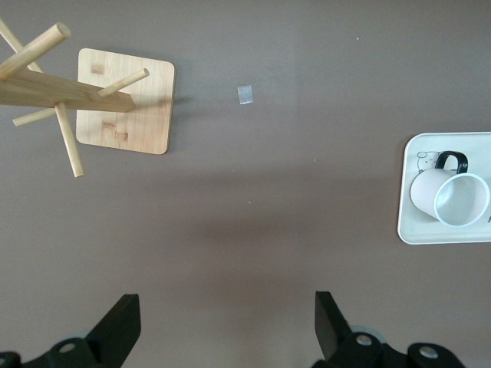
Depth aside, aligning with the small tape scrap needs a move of 0 in to the right and 8 in up.
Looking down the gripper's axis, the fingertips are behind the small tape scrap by 15 in.
